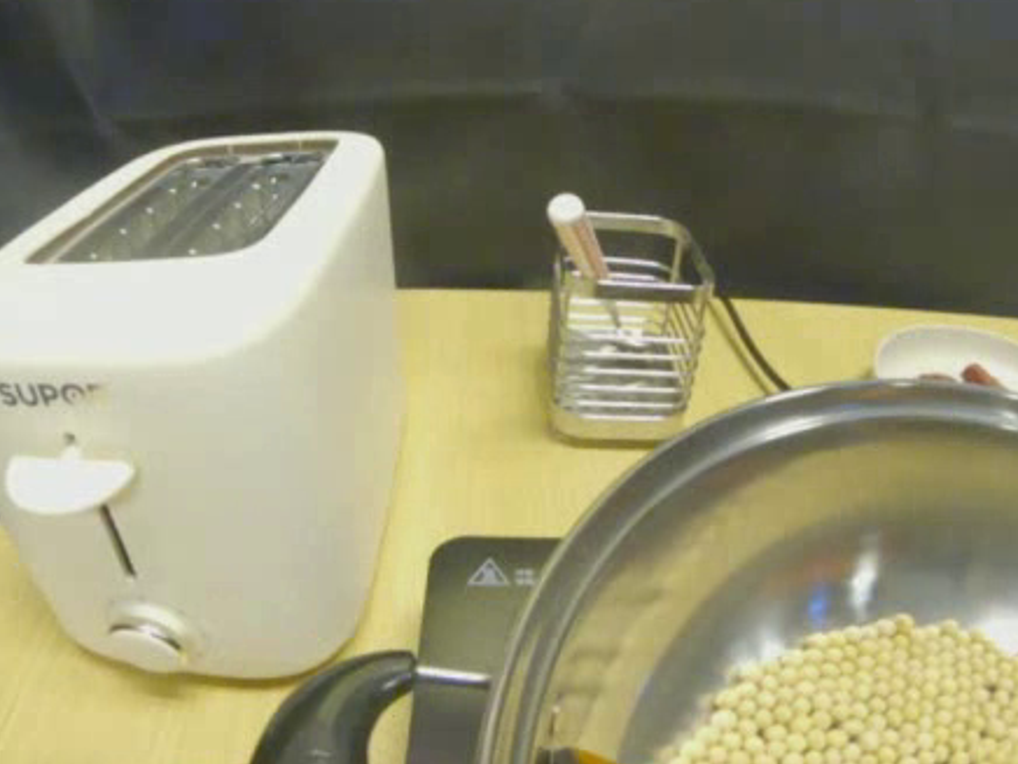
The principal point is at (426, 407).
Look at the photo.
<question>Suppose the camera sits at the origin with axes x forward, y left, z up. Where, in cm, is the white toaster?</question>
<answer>(17.4, 6.4, 1.8)</answer>
